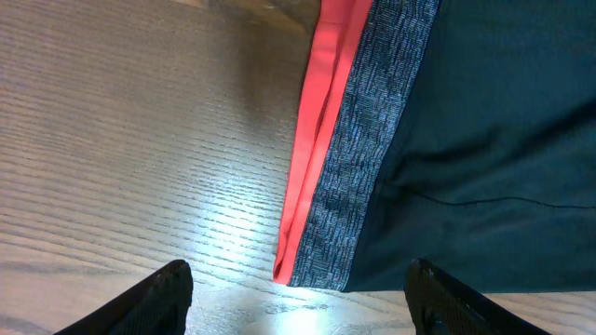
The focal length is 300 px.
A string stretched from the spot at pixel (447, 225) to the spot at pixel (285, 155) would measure thirteen centimetres.
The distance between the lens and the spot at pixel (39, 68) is eighteen centimetres.
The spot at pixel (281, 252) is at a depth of twenty-one centimetres.
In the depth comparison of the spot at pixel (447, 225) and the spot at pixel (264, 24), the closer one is the spot at pixel (264, 24).
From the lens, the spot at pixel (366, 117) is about nineteen centimetres away.
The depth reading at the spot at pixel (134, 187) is twenty centimetres.
